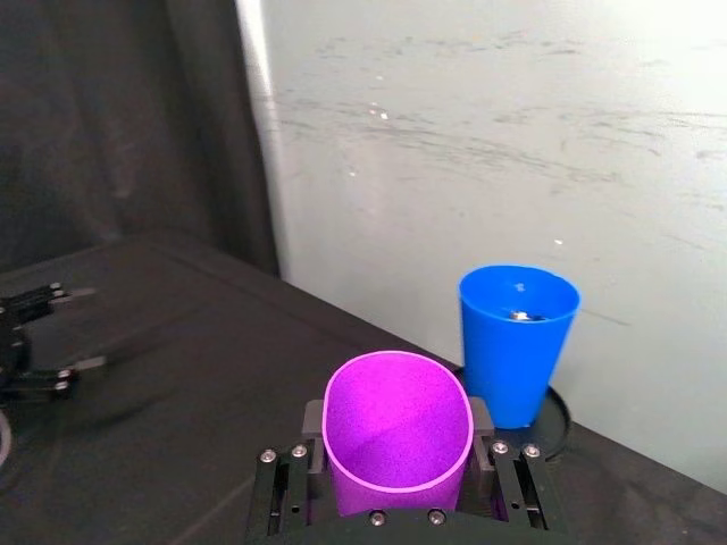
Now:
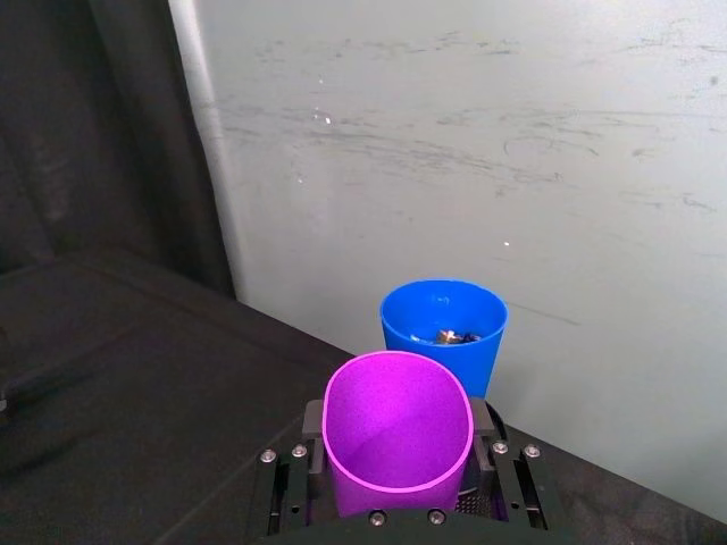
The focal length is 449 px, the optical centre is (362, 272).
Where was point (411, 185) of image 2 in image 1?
[464, 181]
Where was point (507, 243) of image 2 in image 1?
[559, 241]
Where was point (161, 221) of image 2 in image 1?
[218, 208]
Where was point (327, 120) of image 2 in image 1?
[383, 116]
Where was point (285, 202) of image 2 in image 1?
[336, 194]
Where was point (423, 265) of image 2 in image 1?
[471, 260]
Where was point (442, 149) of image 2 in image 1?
[498, 146]
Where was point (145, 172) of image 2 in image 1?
[207, 160]
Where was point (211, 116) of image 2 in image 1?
[269, 109]
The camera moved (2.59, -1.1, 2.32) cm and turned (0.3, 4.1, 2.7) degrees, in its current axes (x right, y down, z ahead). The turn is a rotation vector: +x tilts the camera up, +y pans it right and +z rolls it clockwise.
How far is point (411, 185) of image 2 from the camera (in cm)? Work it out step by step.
Match in image 1: (464, 181)
Lens distortion: small
Without the rotation = (464, 181) rotated by (-0.3, -4.1, -2.7) degrees = (426, 181)
Shift in x = 426 - 411 = 15 px
Pixels from centre = 426 - 362 = 64 px
Depth = (focal length * move right - pixels from centre * move ahead) / shift = (449 * 2.59 - 64 * 2.32) / 15 = (1162.91 - 148.48) / 15 = 1014.43 / 15 = 67.6 cm
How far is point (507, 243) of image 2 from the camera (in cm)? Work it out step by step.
Match in image 1: (559, 241)
Lens distortion: small
Without the rotation = (559, 241) rotated by (-0.3, -4.1, -2.7) degrees = (520, 236)
Shift in x = 520 - 507 = 13 px
Pixels from centre = 520 - 362 = 158 px
Depth = (focal length * move right - pixels from centre * move ahead) / shift = (449 * 2.59 - 158 * 2.32) / 13 = (1162.91 - 366.56) / 13 = 796.35 / 13 = 61.3 cm
